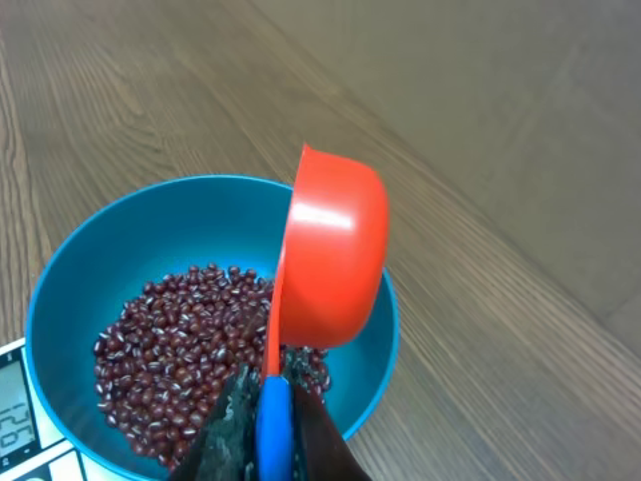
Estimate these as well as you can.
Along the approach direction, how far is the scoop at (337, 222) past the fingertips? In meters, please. approx. 0.034 meters
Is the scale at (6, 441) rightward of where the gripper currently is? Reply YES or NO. NO
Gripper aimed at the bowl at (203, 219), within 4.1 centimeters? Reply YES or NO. NO
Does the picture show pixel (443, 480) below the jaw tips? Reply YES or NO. YES
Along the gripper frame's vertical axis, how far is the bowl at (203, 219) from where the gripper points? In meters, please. down by 0.031 meters
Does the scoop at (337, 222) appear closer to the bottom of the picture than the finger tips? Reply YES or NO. NO
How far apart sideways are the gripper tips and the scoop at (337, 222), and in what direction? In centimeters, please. right by 1.4 centimeters
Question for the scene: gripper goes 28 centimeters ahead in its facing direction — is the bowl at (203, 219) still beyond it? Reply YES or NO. NO
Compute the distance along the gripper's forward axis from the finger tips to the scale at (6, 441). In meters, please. approx. 0.092 meters
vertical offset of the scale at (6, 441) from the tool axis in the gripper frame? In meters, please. down by 0.124 meters
